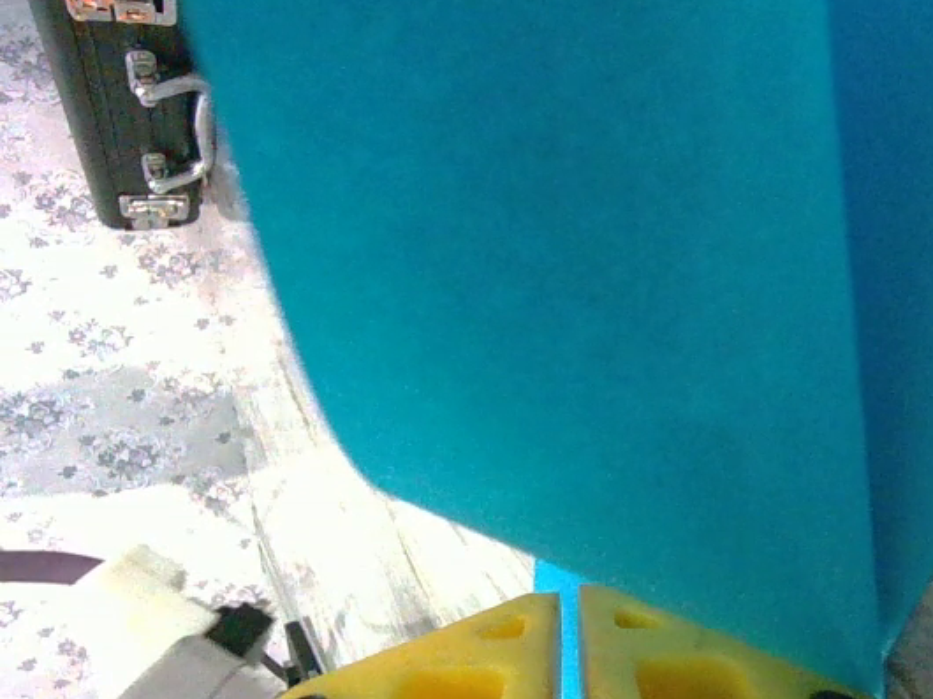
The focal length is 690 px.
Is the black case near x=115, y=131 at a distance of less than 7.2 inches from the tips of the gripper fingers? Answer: Nope
